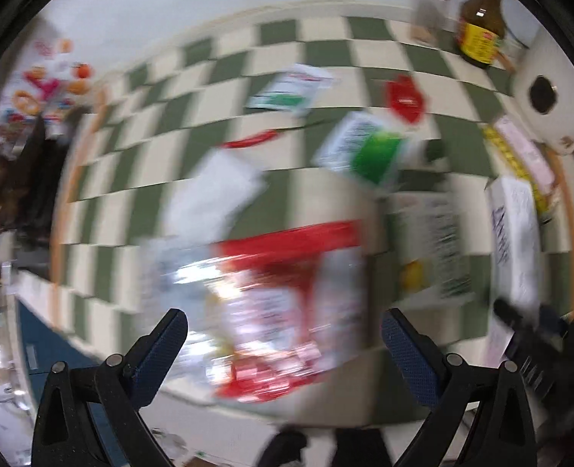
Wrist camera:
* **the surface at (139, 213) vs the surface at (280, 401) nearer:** the surface at (280, 401)
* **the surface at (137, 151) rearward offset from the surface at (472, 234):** 11 centimeters
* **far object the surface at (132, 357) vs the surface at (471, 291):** the surface at (471, 291)
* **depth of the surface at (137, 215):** 24 centimeters
